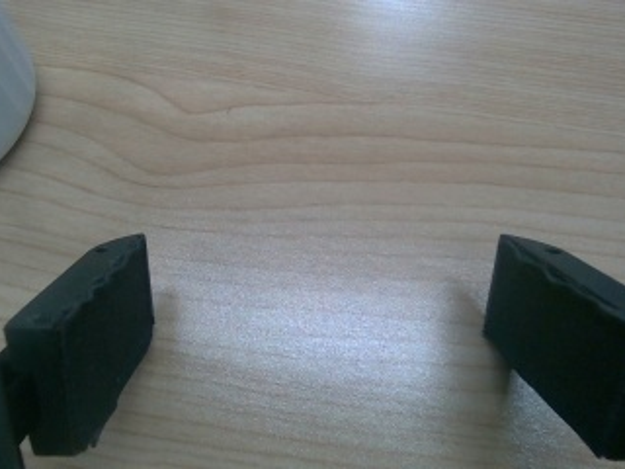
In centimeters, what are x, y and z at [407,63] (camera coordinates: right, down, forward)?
(3.2, -5.9, 14.9)

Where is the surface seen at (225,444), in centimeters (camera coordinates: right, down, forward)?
(-1.9, 4.6, 9.1)

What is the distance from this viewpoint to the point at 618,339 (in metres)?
0.064

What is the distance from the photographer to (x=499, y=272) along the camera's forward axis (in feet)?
0.288

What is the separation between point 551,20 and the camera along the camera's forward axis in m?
0.164

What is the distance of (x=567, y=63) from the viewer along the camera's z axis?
0.502 feet

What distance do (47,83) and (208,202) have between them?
0.247 ft

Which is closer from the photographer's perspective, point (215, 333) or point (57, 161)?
point (215, 333)

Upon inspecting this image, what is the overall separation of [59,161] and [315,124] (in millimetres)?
79

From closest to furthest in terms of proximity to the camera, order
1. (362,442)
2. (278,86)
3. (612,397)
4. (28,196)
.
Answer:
1. (612,397)
2. (362,442)
3. (28,196)
4. (278,86)

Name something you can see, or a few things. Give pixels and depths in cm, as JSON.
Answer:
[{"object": "table", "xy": [358, 147], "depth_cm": 13.1}]

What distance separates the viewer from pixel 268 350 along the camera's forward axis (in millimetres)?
101

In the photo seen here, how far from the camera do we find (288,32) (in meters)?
0.154

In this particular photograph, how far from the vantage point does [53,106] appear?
13.2 cm

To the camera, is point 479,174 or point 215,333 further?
point 479,174

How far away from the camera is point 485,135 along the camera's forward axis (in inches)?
5.36

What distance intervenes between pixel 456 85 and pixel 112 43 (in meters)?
0.121

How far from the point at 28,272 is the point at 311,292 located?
7.4cm
